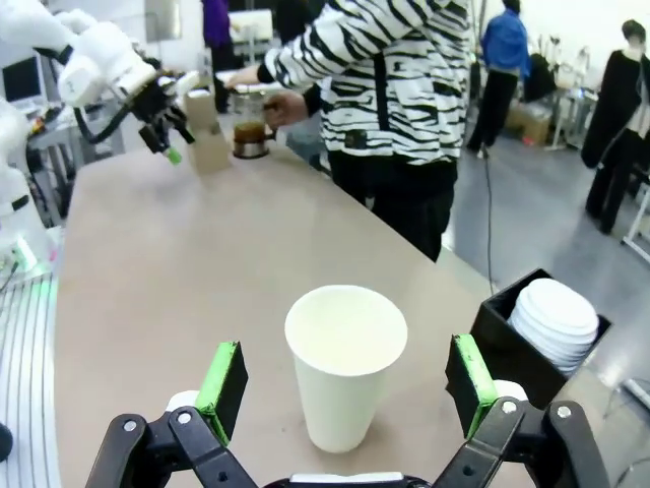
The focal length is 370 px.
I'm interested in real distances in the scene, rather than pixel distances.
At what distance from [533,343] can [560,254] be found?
2507 mm

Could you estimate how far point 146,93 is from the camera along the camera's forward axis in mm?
616

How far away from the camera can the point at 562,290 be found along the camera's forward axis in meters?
0.330

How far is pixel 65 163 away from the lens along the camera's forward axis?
220.3 centimetres

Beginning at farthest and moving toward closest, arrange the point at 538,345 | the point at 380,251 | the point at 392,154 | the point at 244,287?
1. the point at 392,154
2. the point at 380,251
3. the point at 244,287
4. the point at 538,345

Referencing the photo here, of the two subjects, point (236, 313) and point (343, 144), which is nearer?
point (236, 313)

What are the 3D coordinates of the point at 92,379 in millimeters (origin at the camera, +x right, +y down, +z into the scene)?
(-301, 163, 381)

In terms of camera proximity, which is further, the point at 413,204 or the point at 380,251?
the point at 413,204

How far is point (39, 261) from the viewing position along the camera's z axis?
75.3 centimetres

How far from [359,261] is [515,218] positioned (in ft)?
8.340

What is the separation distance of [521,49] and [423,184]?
311.9 cm

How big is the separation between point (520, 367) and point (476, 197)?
290.8cm

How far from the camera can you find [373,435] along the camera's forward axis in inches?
13.97

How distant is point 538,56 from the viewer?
3616 millimetres

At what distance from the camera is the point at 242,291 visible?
53.6cm

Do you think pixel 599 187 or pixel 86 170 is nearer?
pixel 86 170

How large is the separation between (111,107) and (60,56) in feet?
6.199

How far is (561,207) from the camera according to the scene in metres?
2.912

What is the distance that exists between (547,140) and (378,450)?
5.309 metres

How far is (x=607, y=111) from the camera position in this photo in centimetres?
216.9

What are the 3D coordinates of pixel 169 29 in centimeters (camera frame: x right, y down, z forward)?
(-256.8, -352.4, 476.4)

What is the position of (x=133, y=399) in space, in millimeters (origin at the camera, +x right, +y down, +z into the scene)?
(-232, 175, 370)

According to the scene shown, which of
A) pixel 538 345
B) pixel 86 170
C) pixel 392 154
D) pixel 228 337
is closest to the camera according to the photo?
pixel 538 345
